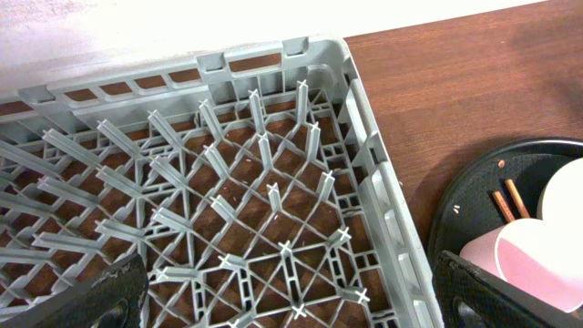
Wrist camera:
1. How far do I shift left or right to line up with the pink cup at pixel column 537, row 264? Report lengths in cm. No need to be exact. Answer in JSON. Count right as positive.
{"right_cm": 22}
2. distance camera the pink cup at pixel column 537, row 264
Report lengths in cm. No need to be exact. Answer in JSON.
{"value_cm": 27}
